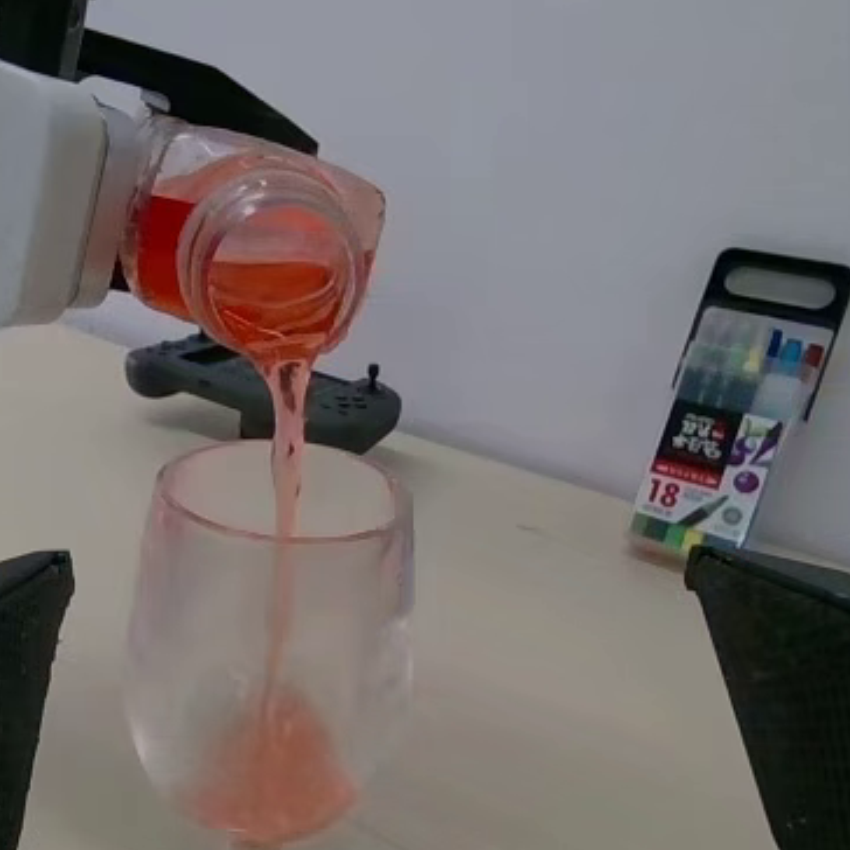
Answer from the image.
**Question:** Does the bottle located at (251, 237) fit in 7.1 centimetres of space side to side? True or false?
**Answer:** true

